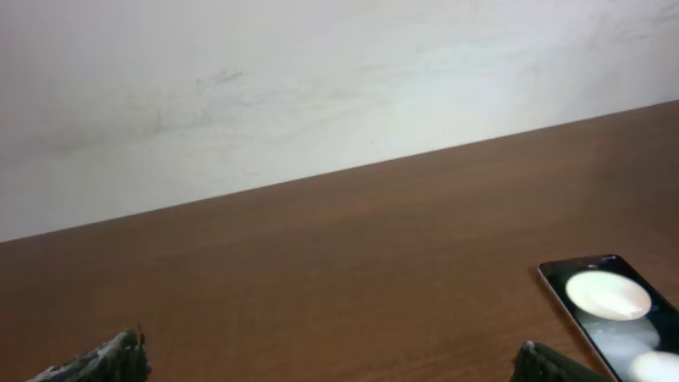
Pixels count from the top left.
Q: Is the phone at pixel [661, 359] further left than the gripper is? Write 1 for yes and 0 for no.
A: 0
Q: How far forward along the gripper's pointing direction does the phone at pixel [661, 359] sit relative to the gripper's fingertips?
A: 4.8 in
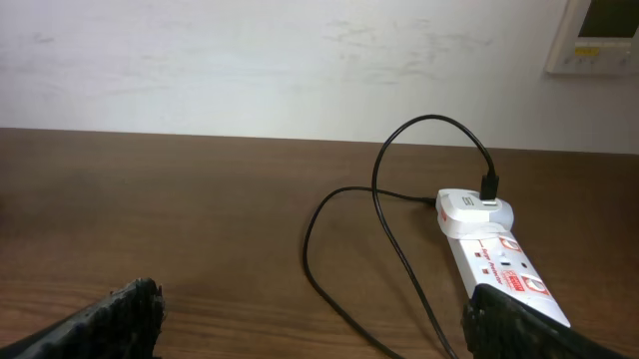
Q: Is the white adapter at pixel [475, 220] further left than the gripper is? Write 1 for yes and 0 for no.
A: 0
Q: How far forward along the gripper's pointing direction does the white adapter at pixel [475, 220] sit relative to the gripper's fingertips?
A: 8.3 in
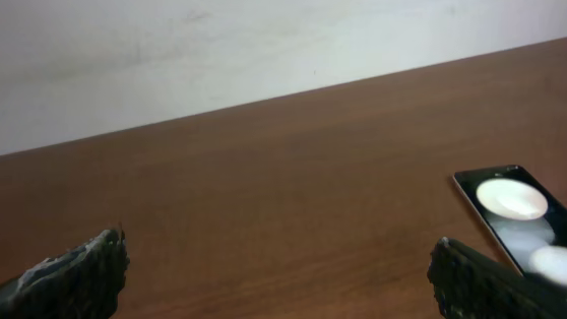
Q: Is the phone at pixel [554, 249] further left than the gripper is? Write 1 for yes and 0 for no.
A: 0
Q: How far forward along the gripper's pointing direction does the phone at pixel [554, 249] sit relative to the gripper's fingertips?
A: 4.9 in
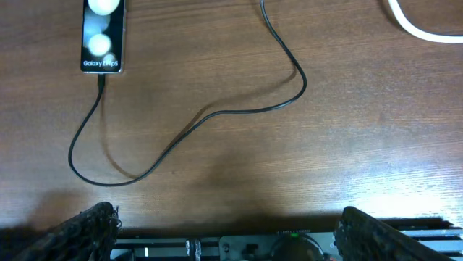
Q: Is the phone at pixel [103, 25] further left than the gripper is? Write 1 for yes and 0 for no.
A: 1
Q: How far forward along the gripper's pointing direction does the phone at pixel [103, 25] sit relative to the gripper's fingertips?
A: 12.9 in
